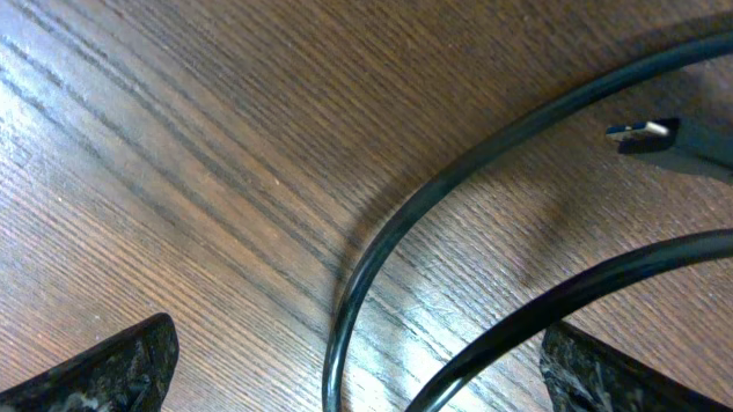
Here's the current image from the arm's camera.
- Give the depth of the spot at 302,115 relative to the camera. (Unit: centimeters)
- It's about 9.9 centimeters away.
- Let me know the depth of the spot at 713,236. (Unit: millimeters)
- 95 millimeters or so.
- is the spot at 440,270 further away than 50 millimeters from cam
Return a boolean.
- true
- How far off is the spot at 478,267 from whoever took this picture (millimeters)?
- Around 110 millimeters.
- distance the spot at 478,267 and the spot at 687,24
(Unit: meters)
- Roughly 0.077 meters in a straight line.
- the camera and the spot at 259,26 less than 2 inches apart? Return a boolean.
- false
